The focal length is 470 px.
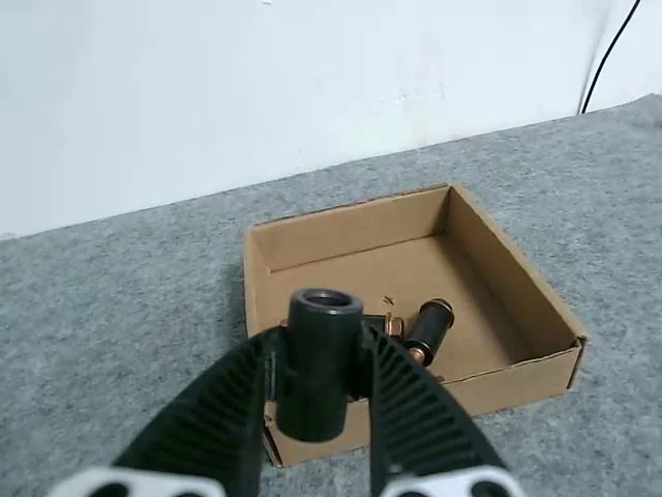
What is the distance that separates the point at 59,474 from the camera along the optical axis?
22.7 cm

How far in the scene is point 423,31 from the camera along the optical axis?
427mm

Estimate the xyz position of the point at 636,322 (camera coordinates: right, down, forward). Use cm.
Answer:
(16.6, 4.2, 26.5)

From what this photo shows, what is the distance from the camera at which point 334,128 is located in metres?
0.45

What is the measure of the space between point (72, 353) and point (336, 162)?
28.7cm

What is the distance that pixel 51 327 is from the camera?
31.7 centimetres

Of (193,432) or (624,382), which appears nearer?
(193,432)

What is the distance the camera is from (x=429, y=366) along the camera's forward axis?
0.25 metres

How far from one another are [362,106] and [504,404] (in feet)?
1.03

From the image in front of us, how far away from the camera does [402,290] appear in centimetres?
30.5

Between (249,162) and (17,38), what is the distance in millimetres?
199

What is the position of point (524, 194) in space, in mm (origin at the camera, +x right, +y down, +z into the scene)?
(152, -46, 390)

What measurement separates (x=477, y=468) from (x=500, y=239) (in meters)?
0.21

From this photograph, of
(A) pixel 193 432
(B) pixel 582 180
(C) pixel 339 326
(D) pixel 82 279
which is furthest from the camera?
(B) pixel 582 180

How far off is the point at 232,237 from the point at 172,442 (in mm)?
313

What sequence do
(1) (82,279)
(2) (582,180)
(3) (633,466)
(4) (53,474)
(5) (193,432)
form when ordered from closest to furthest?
1. (5) (193,432)
2. (3) (633,466)
3. (4) (53,474)
4. (1) (82,279)
5. (2) (582,180)

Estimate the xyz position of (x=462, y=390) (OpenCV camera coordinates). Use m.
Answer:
(0.055, 0.065, 0.213)

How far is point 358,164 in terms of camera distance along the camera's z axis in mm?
470

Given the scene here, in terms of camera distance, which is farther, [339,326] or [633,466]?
[633,466]

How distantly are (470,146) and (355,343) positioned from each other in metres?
0.40

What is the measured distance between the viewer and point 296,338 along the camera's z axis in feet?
0.38

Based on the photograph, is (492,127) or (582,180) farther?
(492,127)

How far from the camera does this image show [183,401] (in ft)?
0.30
